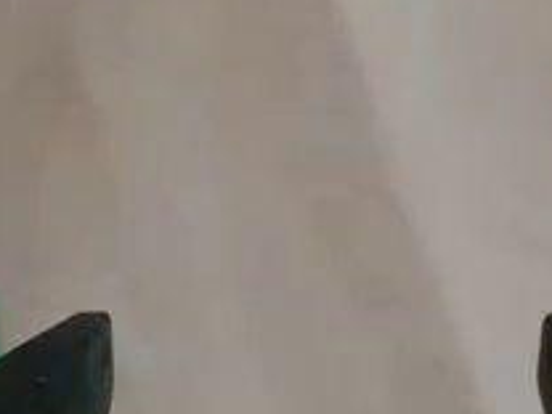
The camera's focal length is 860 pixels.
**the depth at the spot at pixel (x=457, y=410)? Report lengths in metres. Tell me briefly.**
Roughly 0.196 meters from the viewpoint.

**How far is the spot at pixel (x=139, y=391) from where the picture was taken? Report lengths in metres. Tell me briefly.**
I'd say 0.194 meters.

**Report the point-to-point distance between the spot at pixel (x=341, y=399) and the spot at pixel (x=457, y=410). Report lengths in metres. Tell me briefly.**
Looks like 0.026 meters.

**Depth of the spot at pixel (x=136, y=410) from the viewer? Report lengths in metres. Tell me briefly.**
About 0.192 meters from the camera.

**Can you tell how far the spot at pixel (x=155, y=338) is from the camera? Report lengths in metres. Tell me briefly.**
Depth: 0.200 meters.

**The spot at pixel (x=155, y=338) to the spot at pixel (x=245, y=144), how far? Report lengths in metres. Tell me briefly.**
They're about 0.058 meters apart.

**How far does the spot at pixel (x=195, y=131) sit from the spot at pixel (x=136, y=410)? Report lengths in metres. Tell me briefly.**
Straight line: 0.076 meters.

